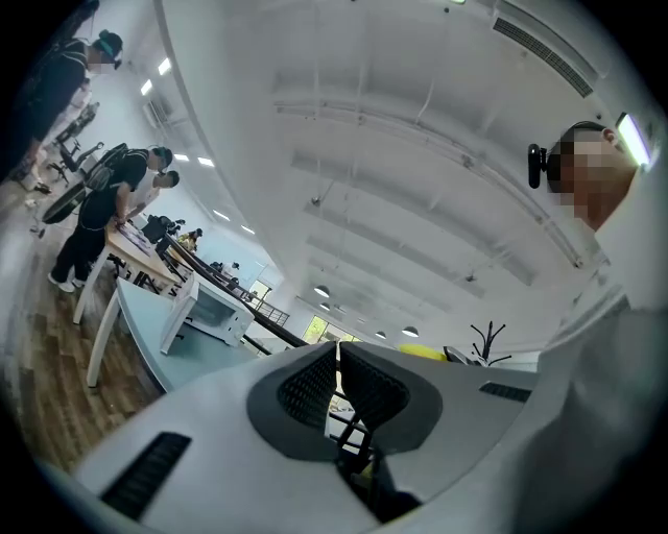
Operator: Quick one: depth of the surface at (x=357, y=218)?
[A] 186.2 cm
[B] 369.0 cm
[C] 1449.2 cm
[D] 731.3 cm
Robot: B
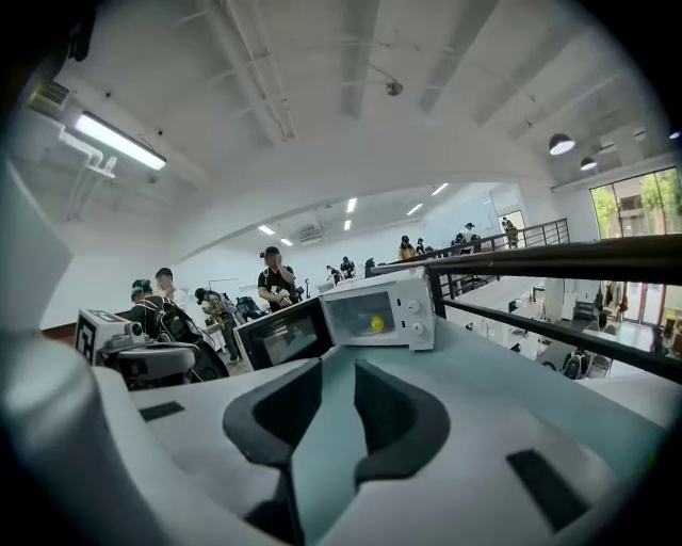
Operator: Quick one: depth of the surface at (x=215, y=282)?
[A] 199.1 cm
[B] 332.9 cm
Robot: B
